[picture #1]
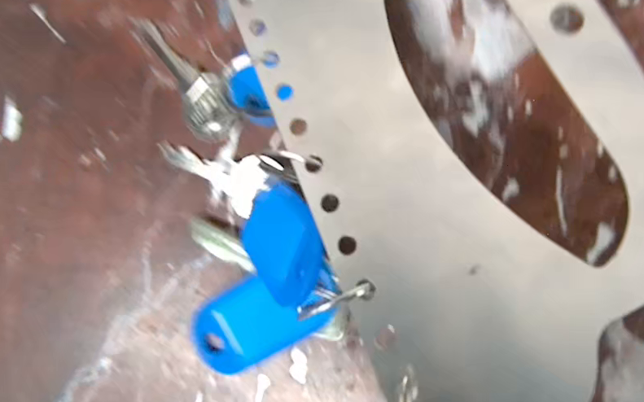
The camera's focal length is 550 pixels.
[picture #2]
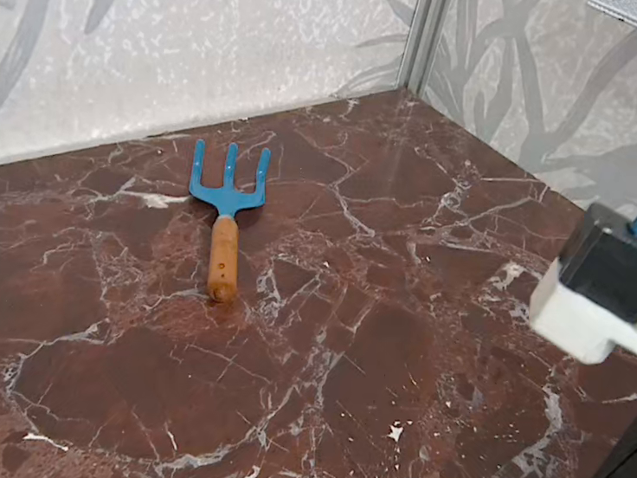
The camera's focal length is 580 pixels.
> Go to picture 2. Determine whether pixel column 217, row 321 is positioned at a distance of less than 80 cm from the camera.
Yes
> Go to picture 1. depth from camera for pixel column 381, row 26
14.0 cm
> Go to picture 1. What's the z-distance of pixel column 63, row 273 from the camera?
18.8 cm
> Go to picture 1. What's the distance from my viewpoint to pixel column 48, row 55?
18.7 cm
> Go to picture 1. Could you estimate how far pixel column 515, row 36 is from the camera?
14.6 cm
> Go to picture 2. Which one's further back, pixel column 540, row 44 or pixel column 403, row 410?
Pixel column 540, row 44
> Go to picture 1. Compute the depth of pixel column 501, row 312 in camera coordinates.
11.9 cm
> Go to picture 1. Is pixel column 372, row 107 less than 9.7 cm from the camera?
No
